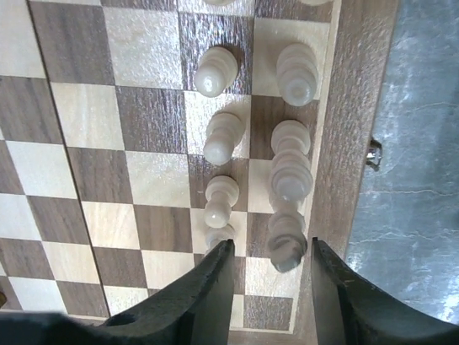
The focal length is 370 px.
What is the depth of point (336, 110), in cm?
16.1
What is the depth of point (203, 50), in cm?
14.9
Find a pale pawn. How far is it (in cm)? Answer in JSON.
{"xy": [222, 188], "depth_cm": 17.5}
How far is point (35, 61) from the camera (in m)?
0.153
